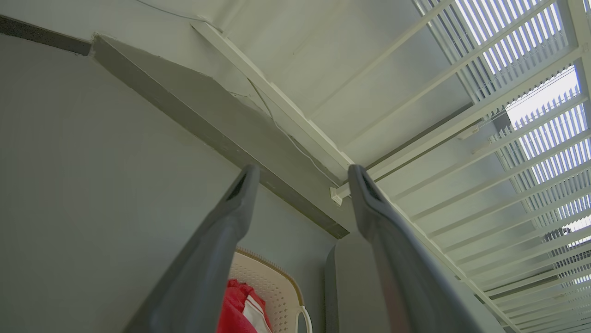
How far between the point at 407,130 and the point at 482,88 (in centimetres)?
32.8

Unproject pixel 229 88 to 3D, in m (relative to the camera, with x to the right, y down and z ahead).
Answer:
(-0.278, -0.296, 0.947)

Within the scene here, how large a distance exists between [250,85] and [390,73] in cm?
57.2

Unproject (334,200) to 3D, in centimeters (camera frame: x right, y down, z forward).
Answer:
(18.3, 19.7, 105.5)

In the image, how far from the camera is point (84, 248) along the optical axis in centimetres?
38.6

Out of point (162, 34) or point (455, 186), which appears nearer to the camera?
point (162, 34)

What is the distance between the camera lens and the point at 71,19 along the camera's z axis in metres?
0.508

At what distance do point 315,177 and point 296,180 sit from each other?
159 mm

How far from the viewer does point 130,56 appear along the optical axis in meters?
0.617

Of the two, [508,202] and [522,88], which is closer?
[522,88]

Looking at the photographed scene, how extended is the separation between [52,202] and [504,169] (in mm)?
1484

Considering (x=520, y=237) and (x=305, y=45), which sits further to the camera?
(x=520, y=237)

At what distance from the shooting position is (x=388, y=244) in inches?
2.62

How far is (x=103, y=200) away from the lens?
0.449m

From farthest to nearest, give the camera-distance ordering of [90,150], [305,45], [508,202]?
1. [508,202]
2. [305,45]
3. [90,150]

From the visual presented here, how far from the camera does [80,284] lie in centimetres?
35.5

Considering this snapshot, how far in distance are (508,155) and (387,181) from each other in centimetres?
51.9

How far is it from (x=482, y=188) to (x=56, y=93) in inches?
59.48

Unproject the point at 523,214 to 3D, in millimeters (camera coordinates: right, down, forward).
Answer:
(1154, 284, 1076)

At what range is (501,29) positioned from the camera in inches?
25.81

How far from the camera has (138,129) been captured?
0.599 meters

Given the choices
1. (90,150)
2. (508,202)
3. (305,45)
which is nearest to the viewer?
(90,150)

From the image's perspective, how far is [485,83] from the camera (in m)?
0.790
